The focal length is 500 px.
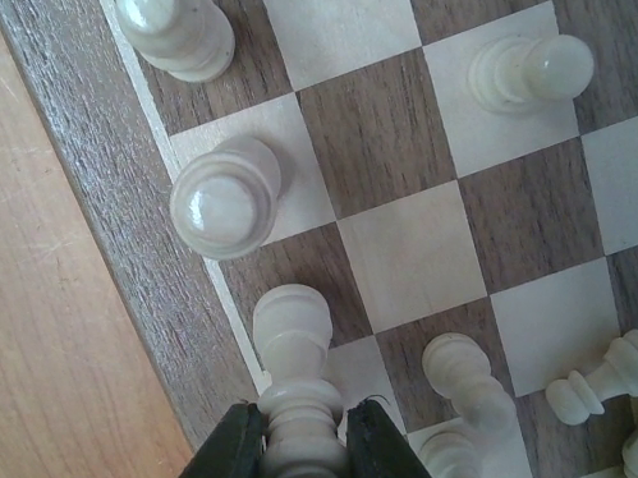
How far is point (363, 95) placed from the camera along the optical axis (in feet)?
0.37

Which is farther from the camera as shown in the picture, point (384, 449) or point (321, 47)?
point (321, 47)

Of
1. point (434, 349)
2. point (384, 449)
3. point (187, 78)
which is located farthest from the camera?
point (434, 349)

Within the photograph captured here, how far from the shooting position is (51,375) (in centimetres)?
14.7

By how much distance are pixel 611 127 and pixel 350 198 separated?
6.2 cm

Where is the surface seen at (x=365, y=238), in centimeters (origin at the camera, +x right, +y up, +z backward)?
(1.1, 0.0, -12.0)

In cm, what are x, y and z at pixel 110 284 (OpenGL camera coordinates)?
(-6.1, -1.3, -14.3)

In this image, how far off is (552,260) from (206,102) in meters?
0.09

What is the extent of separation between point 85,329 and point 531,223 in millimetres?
126

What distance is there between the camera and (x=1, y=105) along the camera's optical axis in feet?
0.42

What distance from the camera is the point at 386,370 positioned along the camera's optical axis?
12.8cm

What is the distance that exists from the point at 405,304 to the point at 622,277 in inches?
2.14

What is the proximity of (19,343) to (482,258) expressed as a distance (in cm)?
13.3

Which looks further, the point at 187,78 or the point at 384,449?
the point at 187,78

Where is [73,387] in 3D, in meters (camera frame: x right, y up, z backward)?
(-0.075, -0.046, -0.149)

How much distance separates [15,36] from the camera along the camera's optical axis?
104 mm

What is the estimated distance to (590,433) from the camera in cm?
13.7

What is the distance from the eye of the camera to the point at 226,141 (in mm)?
111

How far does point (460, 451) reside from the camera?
0.13 metres

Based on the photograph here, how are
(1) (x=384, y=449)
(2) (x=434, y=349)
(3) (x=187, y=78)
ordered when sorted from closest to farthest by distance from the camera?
(1) (x=384, y=449) → (3) (x=187, y=78) → (2) (x=434, y=349)

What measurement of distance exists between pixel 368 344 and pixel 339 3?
0.08 meters

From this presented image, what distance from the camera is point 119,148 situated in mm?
111

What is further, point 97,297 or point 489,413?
point 97,297
